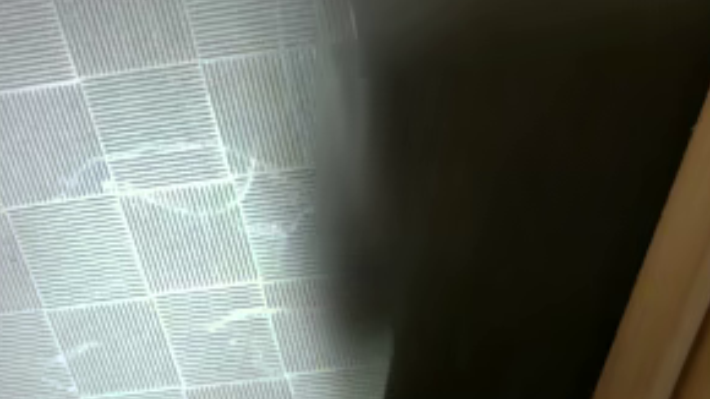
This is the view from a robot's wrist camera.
(1) I want to know how far point (x=224, y=299) is from point (x=317, y=326). Measure in cm. Just the number.
Solution: 1.1
(2) how far between point (x=605, y=268) and point (x=598, y=373)
Measure in cm. Just the number.
Solution: 1.3
(3) How much distance separates the camera from point (x=224, y=299) in cm? Just the number.
Solution: 9.1
(4) Estimate the distance from the camera to point (x=605, y=268). Measure in cm. Just the number.
Solution: 8.2
(5) How far do you reckon point (x=177, y=258) is from point (x=157, y=260) in cm? Just the number.
Solution: 0.2
(6) depth from camera for point (x=177, y=258)
Measure in cm. Just the number.
Solution: 8.9
(7) How far back from the lens is point (x=116, y=265) in cm? Just the number.
Solution: 9.1
